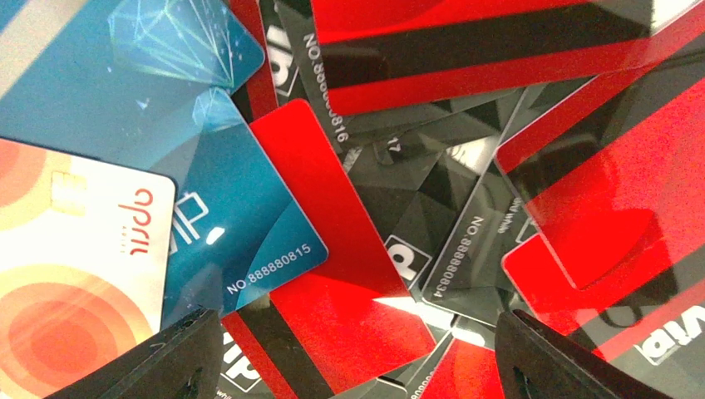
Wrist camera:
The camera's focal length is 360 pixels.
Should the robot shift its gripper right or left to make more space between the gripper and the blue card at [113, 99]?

right

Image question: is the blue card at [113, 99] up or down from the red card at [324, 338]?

up

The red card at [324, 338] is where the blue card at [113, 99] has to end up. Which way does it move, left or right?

right

